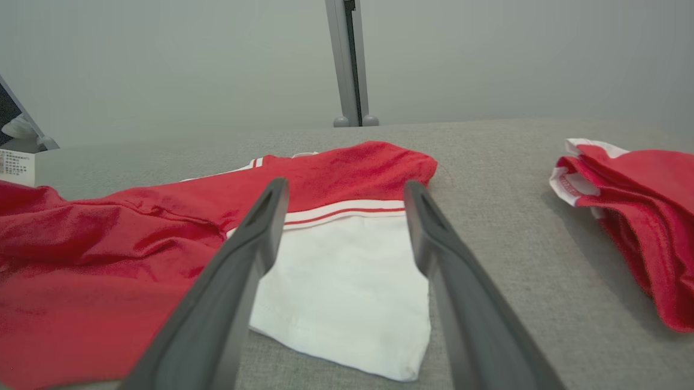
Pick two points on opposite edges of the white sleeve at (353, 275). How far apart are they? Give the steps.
Physical span ≈ 10.2 cm
Endpoints: (330, 361), (371, 213)
Apparent span = √((371 − 330)² + (361 − 213)²) = 154 px
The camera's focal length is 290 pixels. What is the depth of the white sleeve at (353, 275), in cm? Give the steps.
Distance = focal length × physical span ÷ apparent span = 290 × 10.2 ÷ 154 = 19.2 cm
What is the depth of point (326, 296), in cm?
18.6
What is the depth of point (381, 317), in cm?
17.4
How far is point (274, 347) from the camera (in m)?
0.171
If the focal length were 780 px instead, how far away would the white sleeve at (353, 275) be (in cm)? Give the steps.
Distance = focal length × physical span ÷ apparent span = 780 × 10.2 ÷ 154 = 51.7 cm
